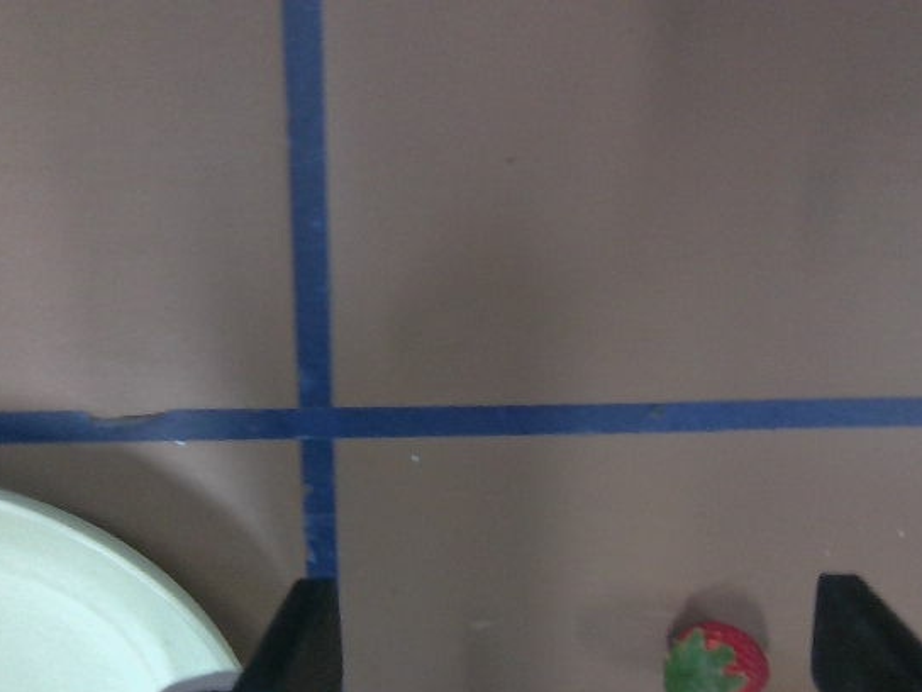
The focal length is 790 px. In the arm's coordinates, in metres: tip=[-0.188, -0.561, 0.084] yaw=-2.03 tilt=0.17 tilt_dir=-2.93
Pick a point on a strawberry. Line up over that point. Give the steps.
Strawberry: pixel (716, 665)
Where the gripper would land: (530, 440)
Gap right in the picture ≈ 0.054 m
Gap up in the picture ≈ -0.069 m
Picture right, in the arm's axes = (cos(yaw), sin(yaw)) = (cos(-2.03), sin(-2.03)) = (-0.443, -0.896)
Picture up, in the arm's axes = (-sin(yaw), cos(yaw)) = (0.896, -0.443)
Move = gap right × picture right + gap up × picture up = 0.054 × (-0.443, -0.896) + (-0.069) × (0.896, -0.443) = (-0.086, -0.018) m
New position = tip + move = (-0.188, -0.561) + (-0.086, -0.018) = (-0.274, -0.579) m
Length of the move = √((-0.086)² + (-0.018)²) = 0.088 m
Lined up before moving (within 0.02 m)? 0.088 ≥ 0.02, so no
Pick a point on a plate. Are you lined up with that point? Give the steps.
Plate: pixel (80, 628)
Where the gripper would land: (530, 440)
Gap right in the picture ≈ -0.137 m
Gap up in the picture ≈ -0.051 m
Picture right, in the arm's axes = (cos(yaw), sin(yaw)) = (cos(-2.03), sin(-2.03)) = (-0.443, -0.896)
Picture up, in the arm's axes = (-sin(yaw), cos(yaw)) = (0.896, -0.443)
Move = gap right × picture right + gap up × picture up = -0.137 × (-0.443, -0.896) + (-0.051) × (0.896, -0.443) = (0.015, 0.145) m
New position = tip + move = (-0.188, -0.561) + (0.015, 0.145) = (-0.173, -0.416) m
Length of the move = √(0.015² + 0.145²) = 0.146 m
Lined up (within 0.02 m)? 0.146 ≥ 0.02, so no
